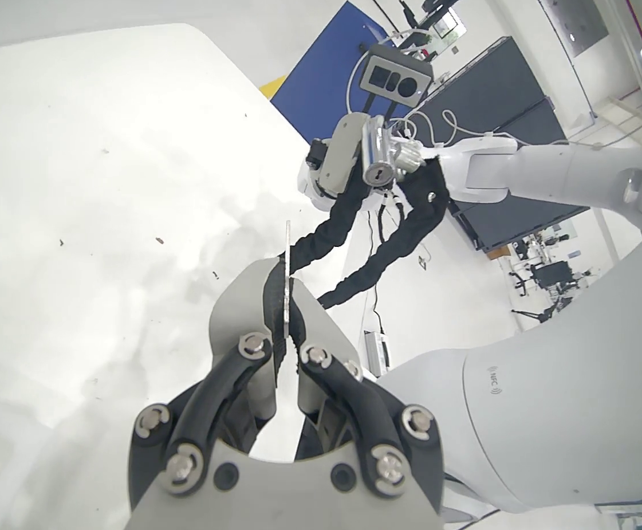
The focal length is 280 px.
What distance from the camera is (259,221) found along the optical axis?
46.8 centimetres

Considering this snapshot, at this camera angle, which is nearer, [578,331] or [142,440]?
[142,440]

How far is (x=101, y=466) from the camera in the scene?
18.9cm

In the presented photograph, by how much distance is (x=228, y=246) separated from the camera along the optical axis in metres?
0.397

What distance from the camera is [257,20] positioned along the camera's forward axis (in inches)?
97.68

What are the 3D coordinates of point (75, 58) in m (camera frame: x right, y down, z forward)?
(-0.345, -0.296, 0.340)

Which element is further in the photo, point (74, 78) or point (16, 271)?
point (74, 78)

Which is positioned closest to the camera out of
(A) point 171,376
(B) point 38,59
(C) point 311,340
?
(C) point 311,340

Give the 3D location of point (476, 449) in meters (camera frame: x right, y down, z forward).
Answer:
(0.191, 0.224, 0.329)

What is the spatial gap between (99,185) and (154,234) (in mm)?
83

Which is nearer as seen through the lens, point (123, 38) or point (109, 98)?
point (109, 98)

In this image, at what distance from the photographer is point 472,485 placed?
1.098 ft

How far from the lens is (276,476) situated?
5.5cm

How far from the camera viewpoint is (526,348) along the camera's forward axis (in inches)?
13.91

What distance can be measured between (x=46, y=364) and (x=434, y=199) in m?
0.338

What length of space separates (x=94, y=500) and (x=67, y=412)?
7.5 cm

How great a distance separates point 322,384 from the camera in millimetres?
82

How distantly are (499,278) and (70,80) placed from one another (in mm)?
5632

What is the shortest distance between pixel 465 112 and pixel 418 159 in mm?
4306

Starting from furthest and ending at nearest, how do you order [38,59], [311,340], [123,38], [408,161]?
[123,38] → [38,59] → [408,161] → [311,340]

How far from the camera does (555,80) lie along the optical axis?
472.0cm

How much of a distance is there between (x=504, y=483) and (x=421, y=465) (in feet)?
1.239

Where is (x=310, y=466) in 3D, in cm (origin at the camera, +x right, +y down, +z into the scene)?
(-0.2, 4.6, 5.8)
